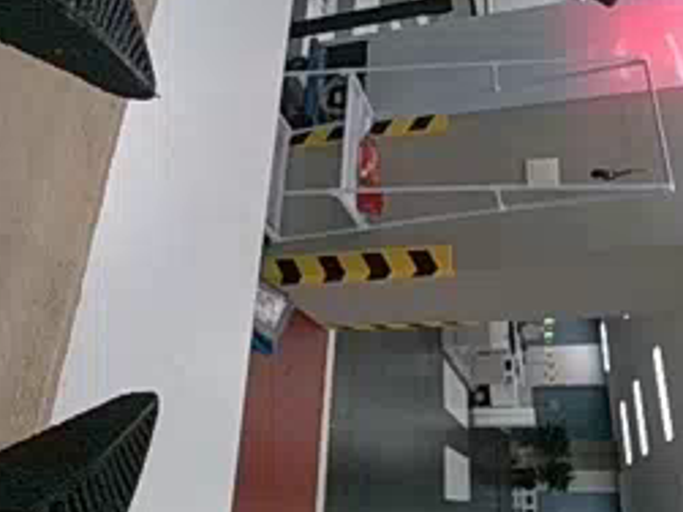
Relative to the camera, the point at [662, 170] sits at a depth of 207.9 centimeters.
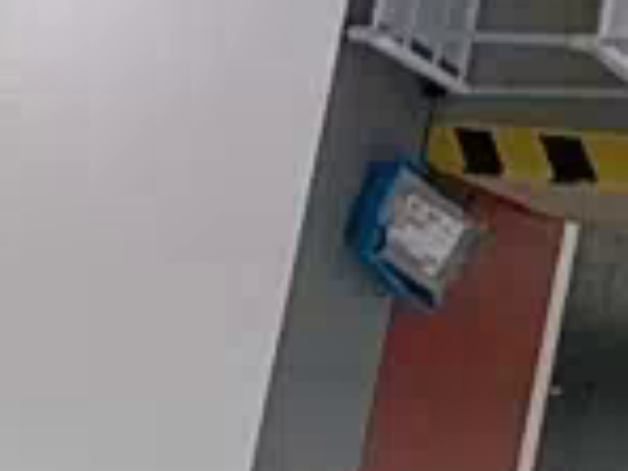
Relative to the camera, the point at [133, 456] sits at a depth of 37.3 centimeters.
